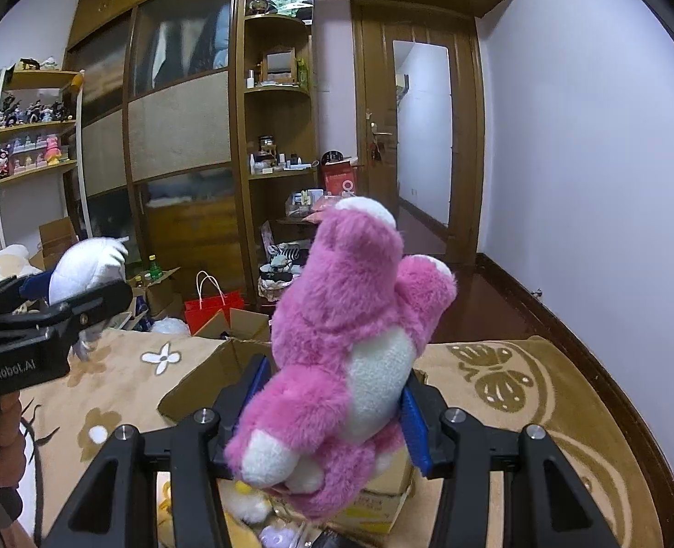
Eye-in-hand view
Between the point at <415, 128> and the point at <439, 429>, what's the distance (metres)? Approx. 2.17 m.
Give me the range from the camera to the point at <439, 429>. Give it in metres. Approx. 0.07 m.
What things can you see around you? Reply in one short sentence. I can see a plush toy, cardboard boxes, a patterned blanket, shelves, a wardrobe, a red bag and a door with a mirror.
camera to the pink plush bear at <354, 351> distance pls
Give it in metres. Approx. 0.08 m.
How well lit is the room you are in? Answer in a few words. Evenly and fairly brightly lit
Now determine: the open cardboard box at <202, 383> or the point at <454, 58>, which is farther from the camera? The point at <454, 58>.
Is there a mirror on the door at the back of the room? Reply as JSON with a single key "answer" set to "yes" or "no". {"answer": "yes"}
